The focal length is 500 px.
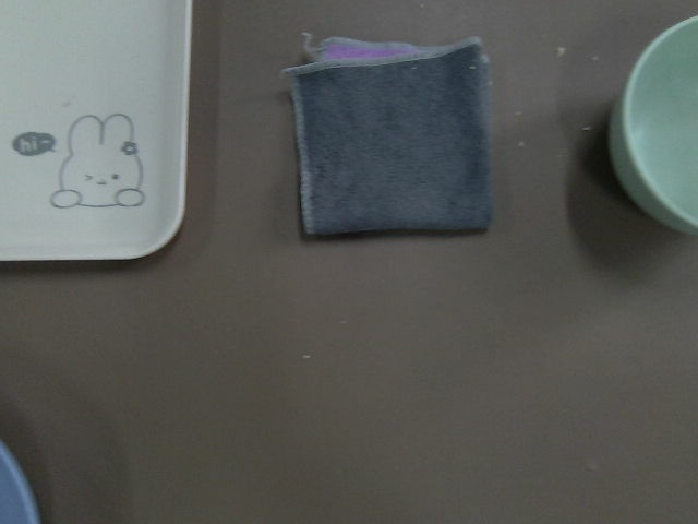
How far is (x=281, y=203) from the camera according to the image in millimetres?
331

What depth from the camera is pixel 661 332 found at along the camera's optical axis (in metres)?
0.324

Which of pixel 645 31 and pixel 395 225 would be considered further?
pixel 645 31

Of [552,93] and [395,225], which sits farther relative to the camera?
[552,93]

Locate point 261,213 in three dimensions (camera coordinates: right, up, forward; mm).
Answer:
(-58, 31, 330)

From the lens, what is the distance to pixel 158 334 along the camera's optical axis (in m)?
0.319

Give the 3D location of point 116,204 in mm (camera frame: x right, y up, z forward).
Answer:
(-152, 36, 328)

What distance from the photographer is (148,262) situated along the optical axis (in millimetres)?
325

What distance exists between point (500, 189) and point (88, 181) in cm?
27.0

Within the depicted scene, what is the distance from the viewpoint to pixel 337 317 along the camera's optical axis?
1.057 feet

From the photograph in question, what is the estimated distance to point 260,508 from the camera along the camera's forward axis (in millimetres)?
307

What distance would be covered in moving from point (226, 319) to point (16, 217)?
0.152 metres

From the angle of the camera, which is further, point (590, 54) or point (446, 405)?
point (590, 54)

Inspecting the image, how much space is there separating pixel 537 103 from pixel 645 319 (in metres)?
0.159

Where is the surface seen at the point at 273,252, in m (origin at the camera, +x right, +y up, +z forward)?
(-0.050, 0.005, 0.327)

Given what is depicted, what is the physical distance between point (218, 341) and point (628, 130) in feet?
0.889

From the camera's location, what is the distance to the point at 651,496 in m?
0.311

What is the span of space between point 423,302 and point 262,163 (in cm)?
14.0

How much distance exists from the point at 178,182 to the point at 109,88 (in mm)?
84

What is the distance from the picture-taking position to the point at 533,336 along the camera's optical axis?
322 mm

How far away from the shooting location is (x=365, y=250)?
0.328 m
